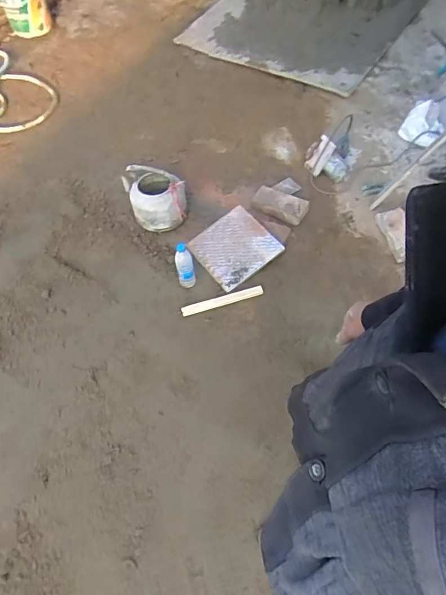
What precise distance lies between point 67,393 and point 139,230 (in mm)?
766

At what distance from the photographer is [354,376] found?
35.5cm

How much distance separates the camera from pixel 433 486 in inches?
8.78

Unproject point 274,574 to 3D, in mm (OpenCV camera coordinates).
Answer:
(67, 361, 568)

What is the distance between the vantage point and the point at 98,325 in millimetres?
1672

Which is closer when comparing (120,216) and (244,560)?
(244,560)

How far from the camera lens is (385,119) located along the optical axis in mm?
2249

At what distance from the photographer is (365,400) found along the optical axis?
31.1cm

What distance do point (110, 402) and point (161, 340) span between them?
28.6 centimetres

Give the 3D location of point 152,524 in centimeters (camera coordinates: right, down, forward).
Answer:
(-21.4, 68.6, 132.3)

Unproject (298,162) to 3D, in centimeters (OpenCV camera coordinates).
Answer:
(36.5, -65.5, 212.0)

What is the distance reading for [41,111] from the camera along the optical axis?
236.7cm

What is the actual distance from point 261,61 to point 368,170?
0.946 meters

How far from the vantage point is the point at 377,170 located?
1987mm

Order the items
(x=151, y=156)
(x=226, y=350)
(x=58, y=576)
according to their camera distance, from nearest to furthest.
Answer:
1. (x=58, y=576)
2. (x=226, y=350)
3. (x=151, y=156)

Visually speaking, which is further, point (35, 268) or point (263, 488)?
point (35, 268)

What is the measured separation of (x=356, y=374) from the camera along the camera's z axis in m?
0.354

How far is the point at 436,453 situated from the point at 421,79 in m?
2.621

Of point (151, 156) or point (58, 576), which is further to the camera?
point (151, 156)

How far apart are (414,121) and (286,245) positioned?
94.5 cm

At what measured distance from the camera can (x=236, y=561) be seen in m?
1.266

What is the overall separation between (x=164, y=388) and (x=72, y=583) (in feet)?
2.031

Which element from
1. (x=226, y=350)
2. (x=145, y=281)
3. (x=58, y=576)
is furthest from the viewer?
(x=145, y=281)
